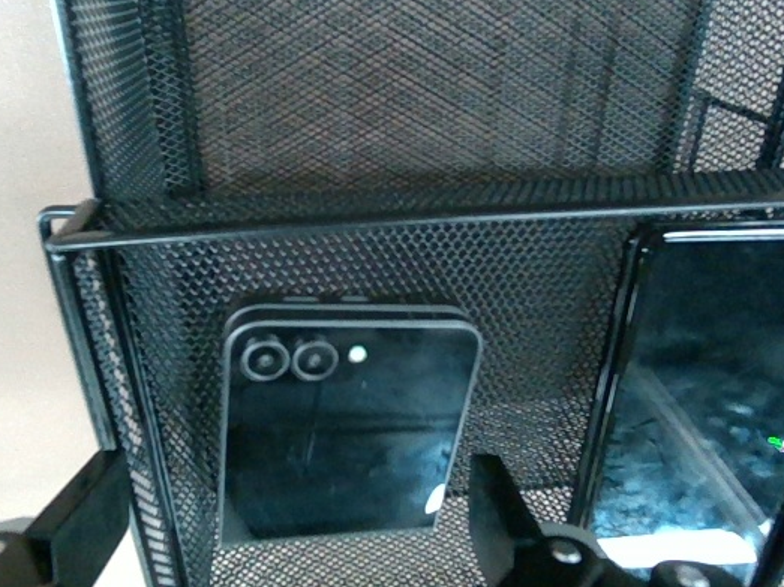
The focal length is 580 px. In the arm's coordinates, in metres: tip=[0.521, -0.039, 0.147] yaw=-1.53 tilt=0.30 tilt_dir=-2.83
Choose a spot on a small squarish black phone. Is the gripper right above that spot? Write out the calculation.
Small squarish black phone: at (348, 421)
Spot straight below the gripper: (303, 443)
Error right in the image ≈ 0.013 m
Error up in the image ≈ 0.006 m
Image right, in the arm's axes = (cos(yaw), sin(yaw)) = (cos(-1.53), sin(-1.53)) = (0.041, -0.999)
Image up, in the arm's axes = (-sin(yaw), cos(yaw)) = (0.999, 0.041)
Move = error right * image right + error up * image up = 0.013 * (0.041, -0.999) + 0.006 * (0.999, 0.041) = (0.007, -0.013) m
Goal = tip + move = (0.521, -0.039) + (0.007, -0.013) = (0.528, -0.052) m
Distance to move = sqrt(0.007^2 + (-0.013)^2) = 0.015 m
Lined up (within 0.02 m)? 0.015 < 0.02, so yes
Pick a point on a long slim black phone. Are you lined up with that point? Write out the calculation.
Long slim black phone: at (715, 390)
Spot straight below the gripper: (303, 443)
Error right in the image ≈ 0.134 m
Error up in the image ≈ 0.005 m
Image right, in the arm's axes = (cos(yaw), sin(yaw)) = (cos(-1.53), sin(-1.53)) = (0.041, -0.999)
Image up, in the arm's axes = (-sin(yaw), cos(yaw)) = (0.999, 0.041)
Move = error right * image right + error up * image up = 0.134 * (0.041, -0.999) + 0.005 * (0.999, 0.041) = (0.010, -0.134) m
Goal = tip + move = (0.521, -0.039) + (0.010, -0.134) = (0.531, -0.173) m
Distance to move = sqrt(0.010^2 + (-0.134)^2) = 0.134 m
Lined up (within 0.02 m)? 0.134 >= 0.02, so no
